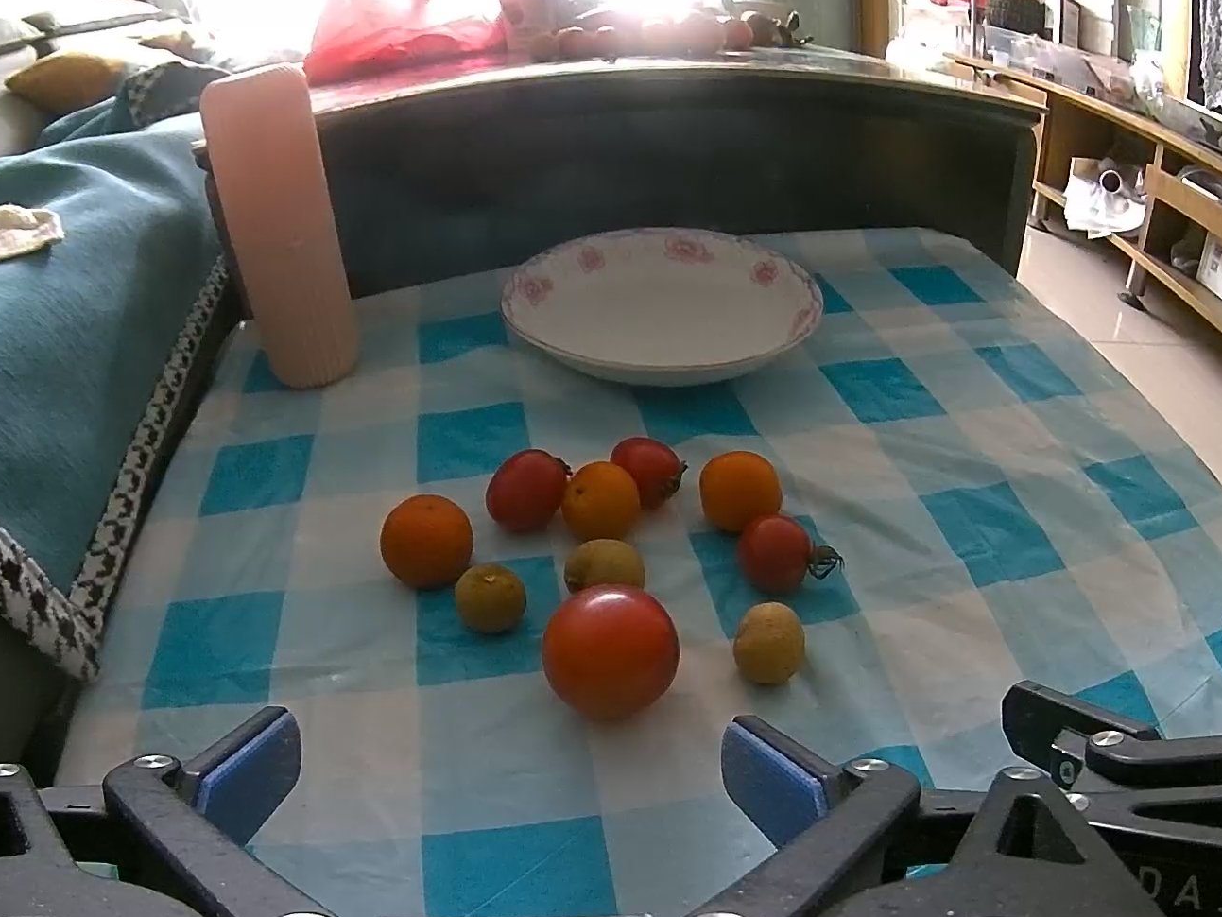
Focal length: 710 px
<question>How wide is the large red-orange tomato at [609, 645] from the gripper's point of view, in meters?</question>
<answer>Roughly 0.042m.</answer>
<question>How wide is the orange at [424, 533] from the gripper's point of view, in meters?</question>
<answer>Roughly 0.036m.</answer>
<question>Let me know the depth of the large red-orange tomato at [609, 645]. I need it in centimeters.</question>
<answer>21.0cm from the camera.</answer>
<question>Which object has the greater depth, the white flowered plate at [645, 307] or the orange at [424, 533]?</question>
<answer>I think the white flowered plate.</answer>
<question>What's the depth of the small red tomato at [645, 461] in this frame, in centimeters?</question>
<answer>The depth is 28.7cm.</answer>
